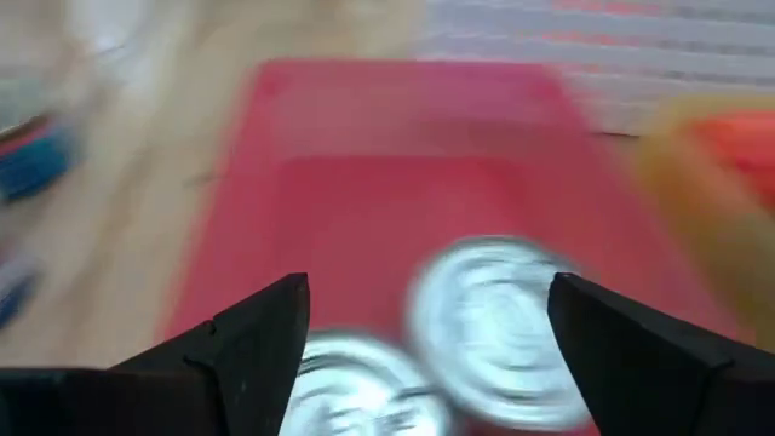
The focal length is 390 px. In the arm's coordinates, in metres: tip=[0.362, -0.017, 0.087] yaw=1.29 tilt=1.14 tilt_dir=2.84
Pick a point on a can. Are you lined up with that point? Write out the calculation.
Can: pixel (477, 319)
Where the gripper would land, going straight down: (413, 368)
Error right in the picture: about 0.028 m
Error up in the picture: about 0.019 m
Picture right, in the arm's axes = (cos(yaw), sin(yaw)) = (cos(1.29), sin(1.29)) = (0.277, 0.961)
Picture up, in the arm's axes = (-sin(yaw), cos(yaw)) = (-0.961, 0.277)
Move = error right * picture right + error up * picture up = 0.028 * (0.277, 0.961) + 0.019 * (-0.961, 0.277) = (-0.011, 0.032) m
New position = tip + move = (0.362, -0.017) + (-0.011, 0.032) = (0.351, 0.015) m
Length of the move = sqrt((-0.011)^2 + 0.032^2) = 0.034 m
Lined up (within 0.02 m)? 0.034 >= 0.02, so no
